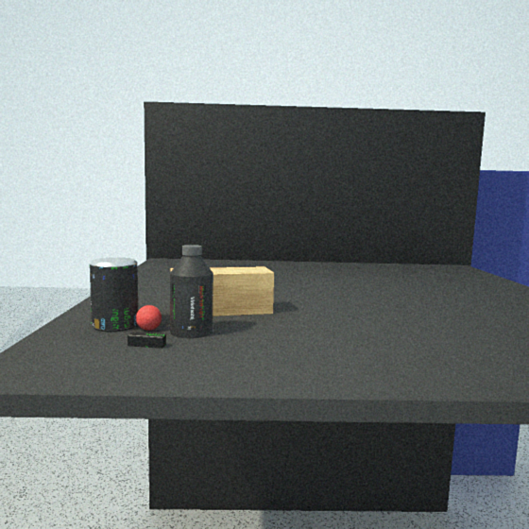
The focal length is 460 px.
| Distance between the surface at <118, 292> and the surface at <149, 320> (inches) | 2.6 |
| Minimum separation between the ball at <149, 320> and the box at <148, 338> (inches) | 1.9 |
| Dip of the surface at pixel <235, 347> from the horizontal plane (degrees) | 0 |
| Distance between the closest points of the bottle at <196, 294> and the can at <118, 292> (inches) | 2.4 |
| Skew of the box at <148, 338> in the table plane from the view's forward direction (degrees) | 83 |
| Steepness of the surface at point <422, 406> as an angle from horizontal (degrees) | 90 |
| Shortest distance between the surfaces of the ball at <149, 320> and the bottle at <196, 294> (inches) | 0.6 |
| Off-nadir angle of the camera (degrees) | 81 |
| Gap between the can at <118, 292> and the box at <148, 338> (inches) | 2.4 |
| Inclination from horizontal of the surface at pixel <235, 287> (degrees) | 90 |
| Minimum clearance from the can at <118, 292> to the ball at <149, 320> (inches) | 0.2 |
